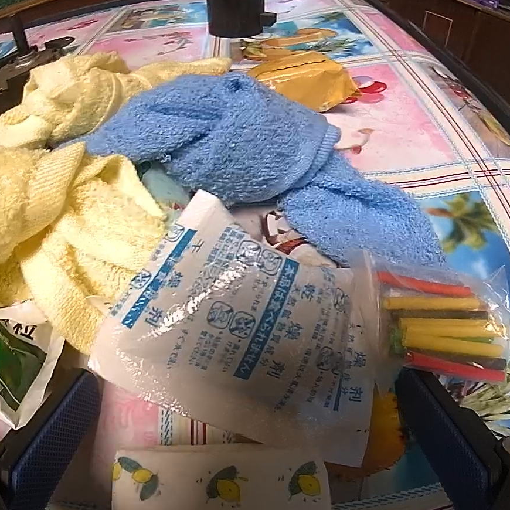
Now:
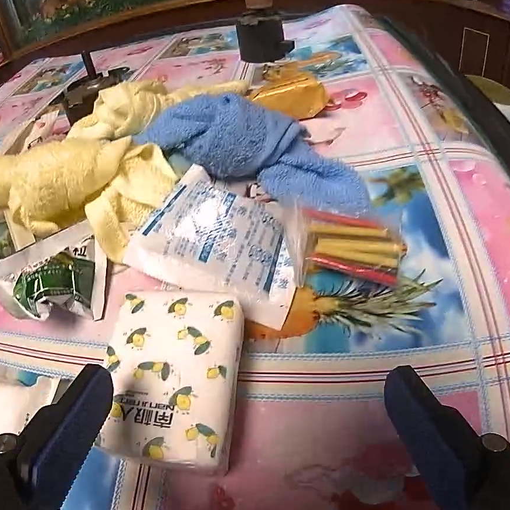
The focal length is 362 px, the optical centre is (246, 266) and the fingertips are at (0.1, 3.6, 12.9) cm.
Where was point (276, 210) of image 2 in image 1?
[342, 277]
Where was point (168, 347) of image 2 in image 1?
out of view
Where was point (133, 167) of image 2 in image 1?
[90, 198]
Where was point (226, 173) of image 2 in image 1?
[234, 200]
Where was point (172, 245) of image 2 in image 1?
[185, 350]
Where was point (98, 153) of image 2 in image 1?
[30, 175]
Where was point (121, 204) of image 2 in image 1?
[78, 265]
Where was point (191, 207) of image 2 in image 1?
[216, 287]
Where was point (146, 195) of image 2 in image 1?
[118, 248]
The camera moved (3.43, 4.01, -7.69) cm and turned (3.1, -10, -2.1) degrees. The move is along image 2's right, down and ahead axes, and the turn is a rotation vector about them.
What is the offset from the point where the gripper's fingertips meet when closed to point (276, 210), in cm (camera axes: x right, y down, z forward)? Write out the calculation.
Match in image 1: (342, 277)
Lens distortion: small
Without the rotation = (342, 277) rotated by (-3.1, 10, 2.1) degrees = (413, 303)
Parallax in x = 413 - 276 = 137 px
Pixels from centre = 413 - 246 = 167 px
Depth = (focal length · move right - pixels from centre · move ahead) / parallax = (362 · 3.43 - 167 · (-7.69)) / 137 = (1241.66 - (-1284.23)) / 137 = 2525.89 / 137 = 18.4 cm
Right of the camera = (x - centre x) · depth / focal length = (276 - 246) · 18.4 / 362 = 1.5 cm
Down from the camera = (y - centre y) · depth / focal length = (210 - 266) · 18.4 / 362 = -2.8 cm
Offset = (right, down, depth) - fingertips = (1.5, -2.8, 18.4) - (0.1, 3.6, 12.9) = (1.4, -6.4, 5.5) cm
Between the fingers? no
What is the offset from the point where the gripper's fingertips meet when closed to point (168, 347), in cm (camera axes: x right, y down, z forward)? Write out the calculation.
Match in image 1: out of view, so can't triangulate
Depth by eye ≈ 13.7 cm
Right of the camera ≈ -3.1 cm
Down from the camera ≈ 3.2 cm
Offset = (right, down, depth) - fingertips = (-3.1, 3.2, 13.7) - (0.1, 3.6, 12.9) = (-3.2, -0.4, 0.8) cm
Between the fingers? maybe
